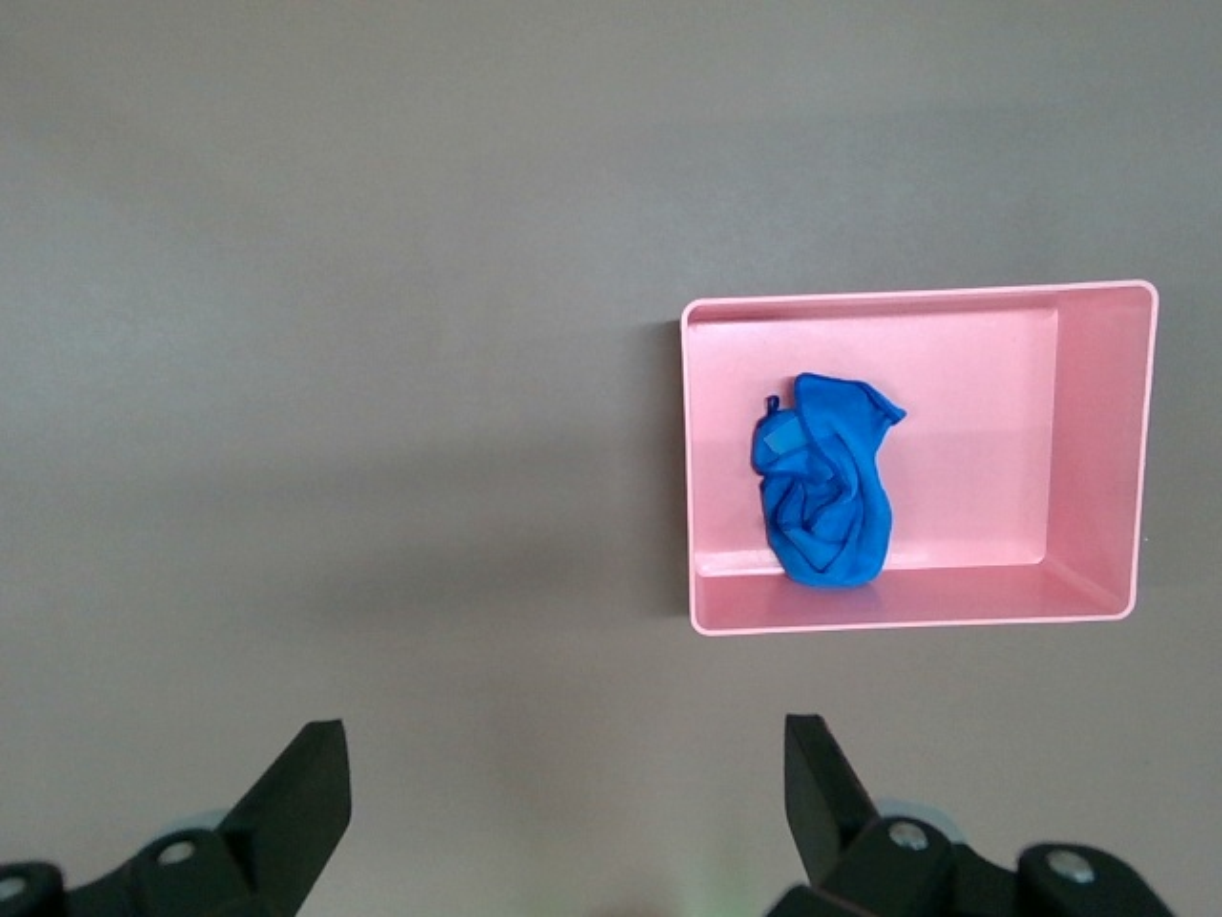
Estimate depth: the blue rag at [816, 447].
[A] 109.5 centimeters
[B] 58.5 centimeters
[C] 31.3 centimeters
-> B
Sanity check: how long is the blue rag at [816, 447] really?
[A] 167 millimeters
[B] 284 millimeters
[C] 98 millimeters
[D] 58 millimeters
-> A
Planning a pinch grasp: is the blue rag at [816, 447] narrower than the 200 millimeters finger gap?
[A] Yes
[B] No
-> A
